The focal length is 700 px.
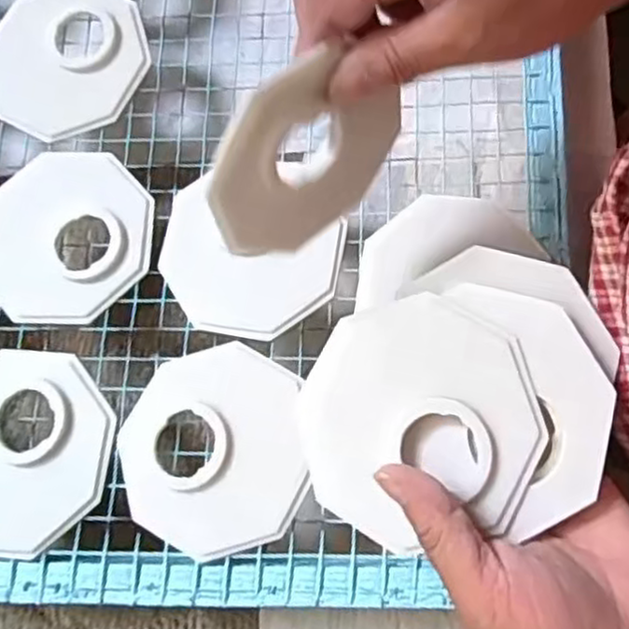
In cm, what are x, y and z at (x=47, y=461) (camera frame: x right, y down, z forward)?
(-13.7, 7.4, 39.7)

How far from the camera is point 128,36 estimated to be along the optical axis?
0.429 m

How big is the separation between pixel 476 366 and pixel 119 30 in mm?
305

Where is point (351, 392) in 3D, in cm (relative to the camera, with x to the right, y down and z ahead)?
(1.7, 3.3, 31.1)

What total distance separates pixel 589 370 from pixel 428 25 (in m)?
0.155

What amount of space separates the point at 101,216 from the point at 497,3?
0.889 ft

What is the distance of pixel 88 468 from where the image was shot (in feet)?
1.299

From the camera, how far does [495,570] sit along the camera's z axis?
26.5 centimetres

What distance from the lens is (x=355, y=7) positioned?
0.799 ft

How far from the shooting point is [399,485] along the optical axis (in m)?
0.279

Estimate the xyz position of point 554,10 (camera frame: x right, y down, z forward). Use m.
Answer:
(0.085, -0.108, 0.229)

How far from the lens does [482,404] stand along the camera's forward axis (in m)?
0.295

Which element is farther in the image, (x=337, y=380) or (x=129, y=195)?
(x=129, y=195)

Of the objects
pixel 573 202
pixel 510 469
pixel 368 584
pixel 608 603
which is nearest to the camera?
pixel 608 603

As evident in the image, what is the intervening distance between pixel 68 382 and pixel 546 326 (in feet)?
0.848

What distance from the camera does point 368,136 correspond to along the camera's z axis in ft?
1.055

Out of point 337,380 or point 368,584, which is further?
point 368,584

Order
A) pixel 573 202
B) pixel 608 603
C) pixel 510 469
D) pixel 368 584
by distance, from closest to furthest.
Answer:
pixel 608 603 → pixel 510 469 → pixel 368 584 → pixel 573 202

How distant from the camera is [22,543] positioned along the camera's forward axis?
394 millimetres

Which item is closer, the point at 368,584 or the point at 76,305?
the point at 368,584

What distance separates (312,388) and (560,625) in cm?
13.4

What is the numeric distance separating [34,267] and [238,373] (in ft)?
0.439

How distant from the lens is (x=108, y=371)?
0.407 meters
